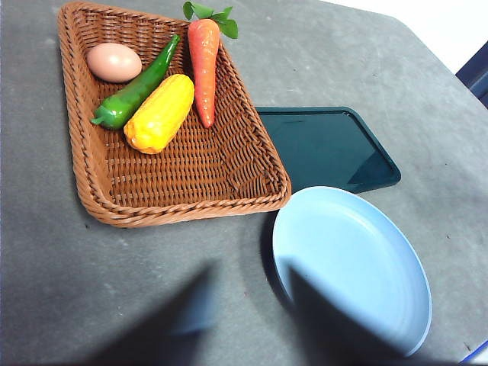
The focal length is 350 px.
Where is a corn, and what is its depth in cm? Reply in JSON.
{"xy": [155, 123], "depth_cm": 33.8}
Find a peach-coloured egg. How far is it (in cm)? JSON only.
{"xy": [114, 62], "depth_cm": 38.9}
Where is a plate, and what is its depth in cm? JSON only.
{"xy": [339, 242], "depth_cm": 42.0}
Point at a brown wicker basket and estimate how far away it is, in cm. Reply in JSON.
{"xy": [221, 171], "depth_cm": 40.3}
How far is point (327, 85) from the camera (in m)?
0.646
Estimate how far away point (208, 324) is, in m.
0.098
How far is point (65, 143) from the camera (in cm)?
35.5
